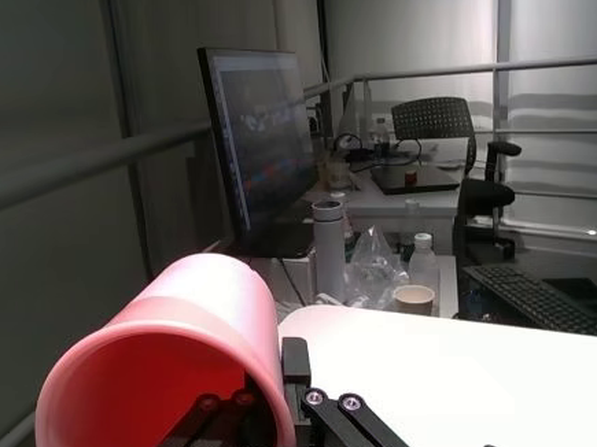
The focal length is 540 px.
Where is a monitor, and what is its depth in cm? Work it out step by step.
Pixel: (253, 87)
Edges: (246, 52), (278, 213)
Size in the image = sqrt((278 - 246)^2 + (213 - 52)^2) = 164 px
Physical size ≈ 35.7 cm
Depth = focal length * physical size / size in the image = 540 * 35.7 / 164 = 117.5 cm
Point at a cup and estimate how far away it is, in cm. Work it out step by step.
Pixel: (413, 299)
Edges: (395, 300), (432, 300)
Size in the image = 432 - 395 = 37 px
Physical size ≈ 6.5 cm
Depth = focal length * physical size / size in the image = 540 * 6.5 / 37 = 94.9 cm
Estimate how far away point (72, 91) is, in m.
1.181
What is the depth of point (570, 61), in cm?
252.1
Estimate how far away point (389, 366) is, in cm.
61.8
